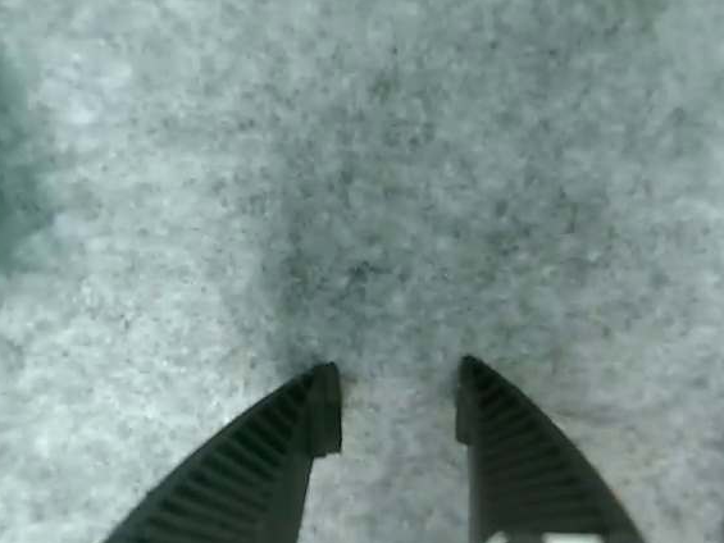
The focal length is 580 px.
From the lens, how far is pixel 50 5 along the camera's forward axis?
9.8cm

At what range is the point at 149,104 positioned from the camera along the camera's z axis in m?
0.10

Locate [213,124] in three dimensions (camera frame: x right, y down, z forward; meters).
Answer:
(-0.026, -0.026, 0.104)

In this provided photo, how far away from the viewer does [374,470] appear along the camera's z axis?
0.420ft

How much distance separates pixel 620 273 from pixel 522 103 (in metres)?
0.04

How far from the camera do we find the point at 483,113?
0.10 metres

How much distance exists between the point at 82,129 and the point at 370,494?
0.310ft

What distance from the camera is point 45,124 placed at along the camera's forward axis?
0.339ft

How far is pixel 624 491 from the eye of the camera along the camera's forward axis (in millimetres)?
132

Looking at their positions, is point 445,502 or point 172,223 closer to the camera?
point 172,223

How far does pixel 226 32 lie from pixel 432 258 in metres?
0.05

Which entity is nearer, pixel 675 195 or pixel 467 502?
pixel 675 195

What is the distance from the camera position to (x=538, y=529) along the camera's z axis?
0.261 feet

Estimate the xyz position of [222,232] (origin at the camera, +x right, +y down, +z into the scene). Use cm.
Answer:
(-2.6, -0.7, 11.0)

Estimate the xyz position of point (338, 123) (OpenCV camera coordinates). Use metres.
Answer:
(-0.004, -0.026, 0.104)

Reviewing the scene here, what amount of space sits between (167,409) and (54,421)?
0.02 metres

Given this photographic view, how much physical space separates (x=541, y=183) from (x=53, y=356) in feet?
0.33

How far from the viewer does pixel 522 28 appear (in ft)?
0.33

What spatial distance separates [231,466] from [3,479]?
0.07 m

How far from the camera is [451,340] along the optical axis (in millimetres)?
119
